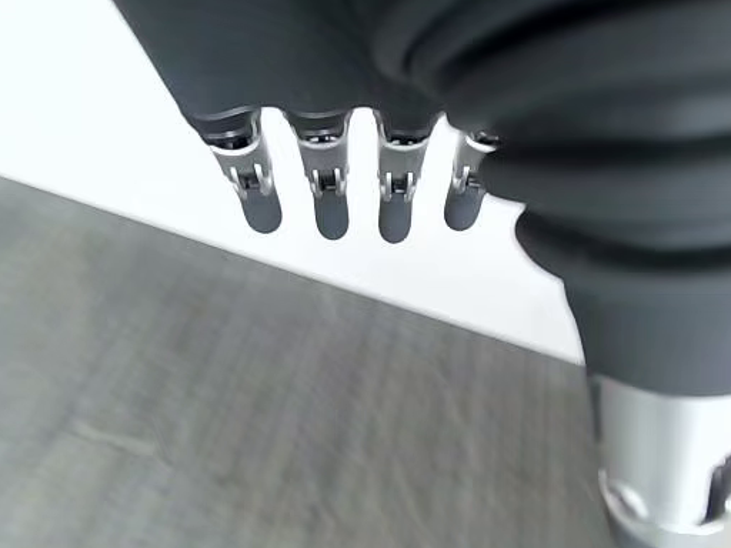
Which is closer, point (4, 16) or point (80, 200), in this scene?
point (4, 16)

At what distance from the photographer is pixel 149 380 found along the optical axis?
69.2 centimetres

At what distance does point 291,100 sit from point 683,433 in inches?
3.29

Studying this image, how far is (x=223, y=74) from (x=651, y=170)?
0.224ft

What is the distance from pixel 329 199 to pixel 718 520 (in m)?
0.142

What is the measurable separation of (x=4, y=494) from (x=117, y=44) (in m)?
0.615

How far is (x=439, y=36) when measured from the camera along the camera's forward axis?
0.059 meters

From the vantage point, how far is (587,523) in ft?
2.180

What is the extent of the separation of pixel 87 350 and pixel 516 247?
2.236ft

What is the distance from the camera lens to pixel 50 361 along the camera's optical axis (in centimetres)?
69.0

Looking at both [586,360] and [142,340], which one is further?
[142,340]

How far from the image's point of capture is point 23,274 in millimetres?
765

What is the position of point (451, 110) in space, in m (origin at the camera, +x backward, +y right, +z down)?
(-0.066, 0.013, -0.023)

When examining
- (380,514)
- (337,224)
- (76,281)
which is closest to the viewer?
(337,224)

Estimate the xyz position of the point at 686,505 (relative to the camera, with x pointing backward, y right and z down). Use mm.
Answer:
(-55, 44, 32)

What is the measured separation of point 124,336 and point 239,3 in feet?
2.518

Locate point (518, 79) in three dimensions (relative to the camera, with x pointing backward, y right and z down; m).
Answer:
(-0.055, 0.018, -0.023)

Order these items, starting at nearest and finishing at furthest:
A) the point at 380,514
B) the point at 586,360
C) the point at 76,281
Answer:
the point at 586,360
the point at 380,514
the point at 76,281

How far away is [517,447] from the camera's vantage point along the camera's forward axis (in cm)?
71.8

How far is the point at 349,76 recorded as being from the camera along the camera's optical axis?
8.1cm

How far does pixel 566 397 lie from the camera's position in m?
0.788

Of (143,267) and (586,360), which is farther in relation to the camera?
(143,267)

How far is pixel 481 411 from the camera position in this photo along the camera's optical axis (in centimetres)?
74.5
